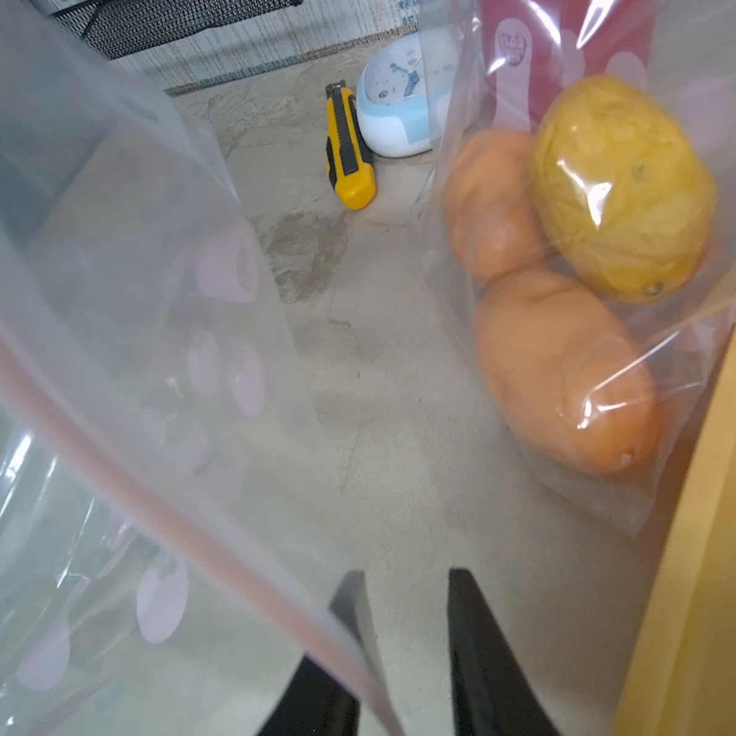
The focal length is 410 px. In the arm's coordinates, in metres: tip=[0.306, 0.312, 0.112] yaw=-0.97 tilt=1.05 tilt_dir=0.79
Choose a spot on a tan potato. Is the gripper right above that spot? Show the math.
Tan potato: pixel (567, 376)
Spot straight below the gripper: (480, 619)
Gap right in the picture ≈ 0.047 m
Gap up in the picture ≈ 0.066 m
Picture right, in the arm's axes = (cos(yaw), sin(yaw)) = (cos(-0.97), sin(-0.97)) = (0.565, -0.825)
Picture up, in the arm's axes = (-sin(yaw), cos(yaw)) = (0.825, 0.565)
Move = gap right × picture right + gap up × picture up = 0.047 × (0.565, -0.825) + 0.066 × (0.825, 0.565) = (0.081, -0.001) m
Goal = tip + move = (0.306, 0.312) + (0.081, -0.001) = (0.387, 0.311) m
Distance to move = √(0.081² + (-0.001)²) = 0.081 m
Lined up (within 0.02 m)? 0.081 ≥ 0.02, so no
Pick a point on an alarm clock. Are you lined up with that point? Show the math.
Alarm clock: pixel (403, 88)
Spot straight below the gripper: (480, 619)
Gap right in the picture ≈ -0.026 m
Gap up in the picture ≈ 0.338 m
Picture right, in the arm's axes = (cos(yaw), sin(yaw)) = (cos(-0.97), sin(-0.97)) = (0.565, -0.825)
Picture up, in the arm's axes = (-sin(yaw), cos(yaw)) = (0.825, 0.565)
Move = gap right × picture right + gap up × picture up = -0.026 × (0.565, -0.825) + 0.338 × (0.825, 0.565) = (0.264, 0.212) m
Goal = tip + move = (0.306, 0.312) + (0.264, 0.212) = (0.570, 0.524) m
Distance to move = √(0.264² + 0.212²) = 0.339 m
Lined up (within 0.02 m)? 0.339 ≥ 0.02, so no
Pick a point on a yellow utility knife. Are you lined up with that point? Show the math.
Yellow utility knife: pixel (350, 157)
Spot straight below the gripper: (480, 619)
Gap right in the picture ≈ -0.073 m
Gap up in the picture ≈ 0.292 m
Picture right, in the arm's axes = (cos(yaw), sin(yaw)) = (cos(-0.97), sin(-0.97)) = (0.565, -0.825)
Picture up, in the arm's axes = (-sin(yaw), cos(yaw)) = (0.825, 0.565)
Move = gap right × picture right + gap up × picture up = -0.073 × (0.565, -0.825) + 0.292 × (0.825, 0.565) = (0.200, 0.225) m
Goal = tip + move = (0.306, 0.312) + (0.200, 0.225) = (0.506, 0.537) m
Distance to move = √(0.200² + 0.225²) = 0.301 m
Lined up (within 0.02 m)? 0.301 ≥ 0.02, so no
